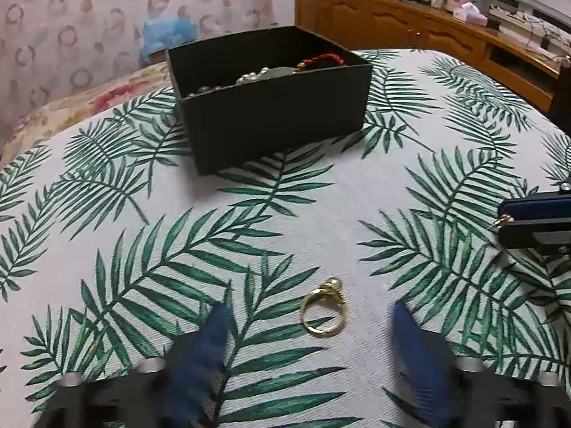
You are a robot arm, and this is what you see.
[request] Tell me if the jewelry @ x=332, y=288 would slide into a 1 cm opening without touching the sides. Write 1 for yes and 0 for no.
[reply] 0
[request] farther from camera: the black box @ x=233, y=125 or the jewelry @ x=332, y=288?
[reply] black box
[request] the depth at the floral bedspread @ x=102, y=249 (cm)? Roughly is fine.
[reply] 14
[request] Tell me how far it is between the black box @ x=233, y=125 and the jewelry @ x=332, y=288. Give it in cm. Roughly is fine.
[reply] 11
